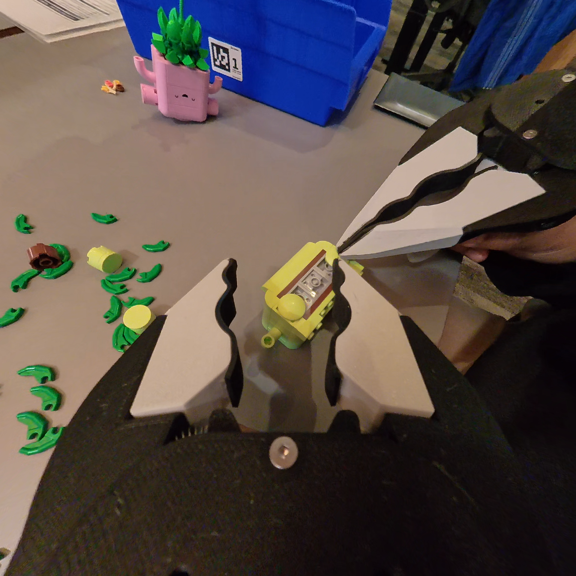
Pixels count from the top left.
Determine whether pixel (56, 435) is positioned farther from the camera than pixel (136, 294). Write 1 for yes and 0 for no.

0

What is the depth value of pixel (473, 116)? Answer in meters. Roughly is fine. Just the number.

0.14

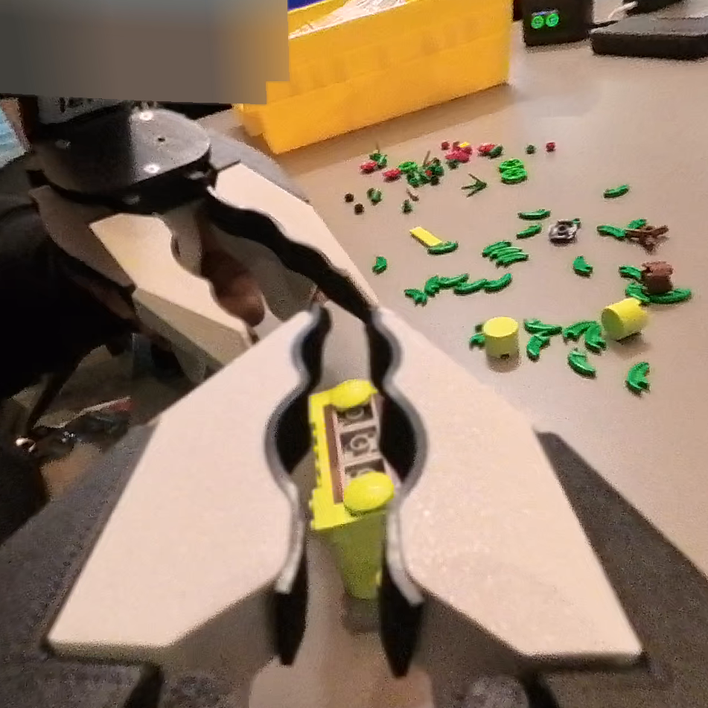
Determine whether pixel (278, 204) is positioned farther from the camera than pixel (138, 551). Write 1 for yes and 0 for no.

1

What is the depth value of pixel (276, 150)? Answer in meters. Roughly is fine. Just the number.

0.62

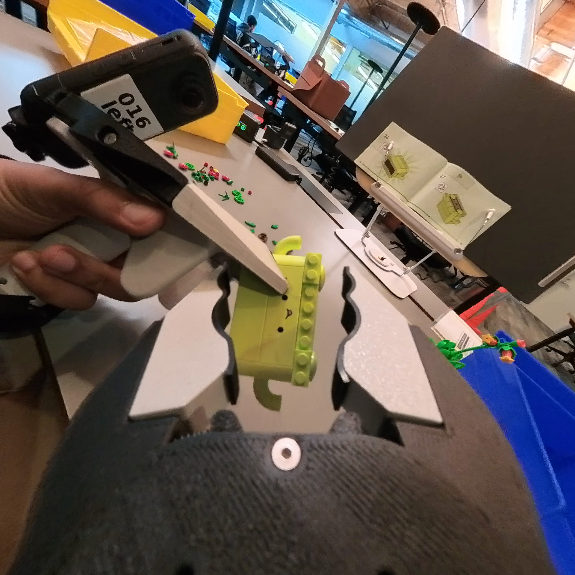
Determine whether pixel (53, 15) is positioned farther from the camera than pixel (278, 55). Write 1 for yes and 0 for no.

0

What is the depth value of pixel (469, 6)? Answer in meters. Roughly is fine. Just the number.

3.18

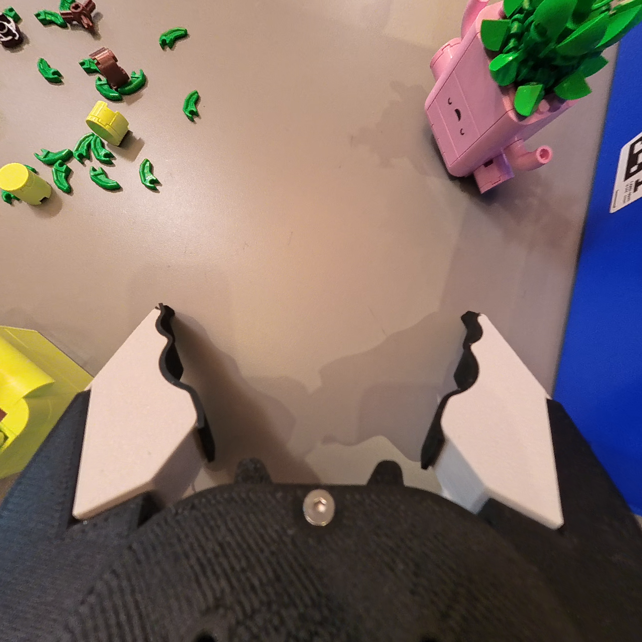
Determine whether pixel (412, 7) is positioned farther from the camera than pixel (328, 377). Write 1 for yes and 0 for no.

1

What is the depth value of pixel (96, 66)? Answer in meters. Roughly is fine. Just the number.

0.15

